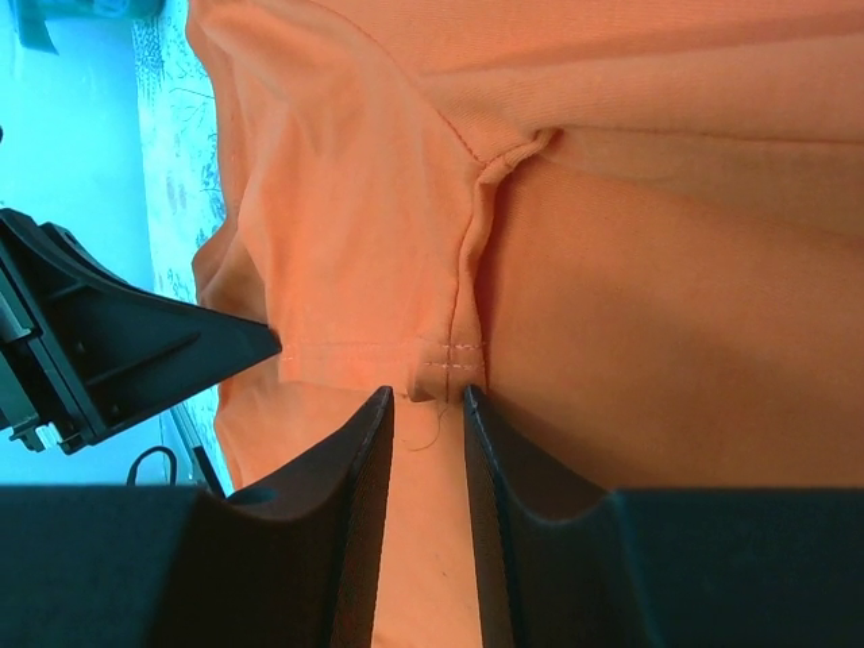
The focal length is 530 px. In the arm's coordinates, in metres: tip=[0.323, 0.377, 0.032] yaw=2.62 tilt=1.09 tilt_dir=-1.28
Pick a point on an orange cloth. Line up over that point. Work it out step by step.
Orange cloth: pixel (583, 208)
Where the gripper would land: (446, 393)
Offset right in the picture: about 0.040 m
Offset up in the picture: about 0.052 m
Picture right, in the arm's axes = (cos(yaw), sin(yaw)) = (cos(2.62), sin(2.62)) = (-0.867, 0.498)
Picture up, in the arm's axes = (-sin(yaw), cos(yaw)) = (-0.498, -0.867)
Move = offset right * picture right + offset up * picture up = 0.040 * (-0.867, 0.498) + 0.052 * (-0.498, -0.867) = (-0.061, -0.025) m
Goal = tip + move = (0.323, 0.377) + (-0.061, -0.025) = (0.262, 0.352) m
Length of the move = sqrt((-0.061)^2 + (-0.025)^2) = 0.066 m
Lined up already (within 0.02 m)? 0.066 >= 0.02, so no
